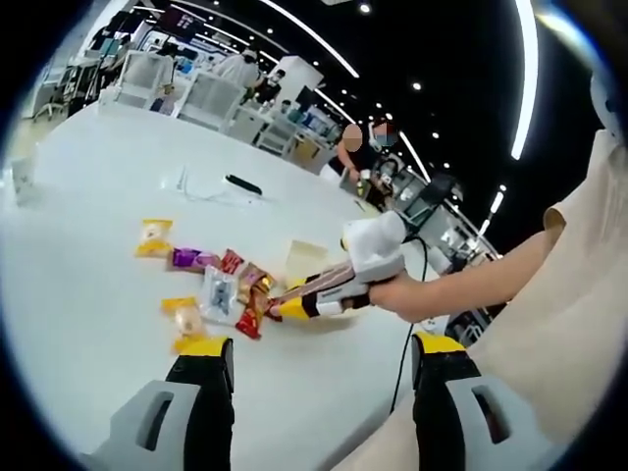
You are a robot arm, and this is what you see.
please estimate depth for point 248,386
(Unit: cm) Digits only.
19.5
What is the depth value of the container at 304,257? (Unit: cm) Digits only.
48.1
quick check: point 418,341 or point 163,286 closer to cam?
point 418,341
From the camera, how far is point 302,336? (Unit: cm) Digits only.
31.3
Guess how far point 344,174 is from the lens. (Unit: cm) Digits only.
160.2
Is point 250,327 or point 308,248 the nearer one?
point 250,327
How far apart are the container at 304,257 and point 302,336 in real space, point to point? (Unit: cm) Digits only.
20.4
